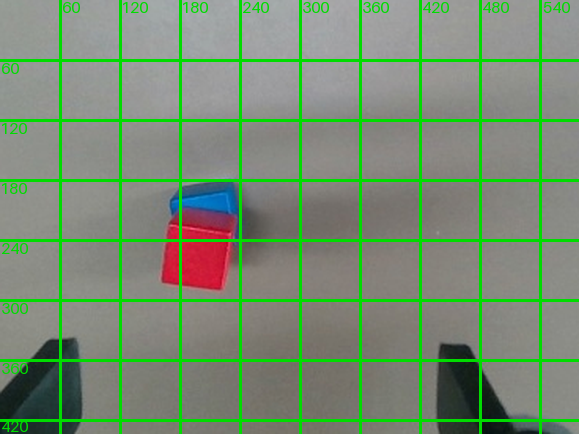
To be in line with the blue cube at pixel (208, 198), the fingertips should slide three inches left.
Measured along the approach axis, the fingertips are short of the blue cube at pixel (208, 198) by fourteen inches.
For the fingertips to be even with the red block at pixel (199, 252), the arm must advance twelve inches.
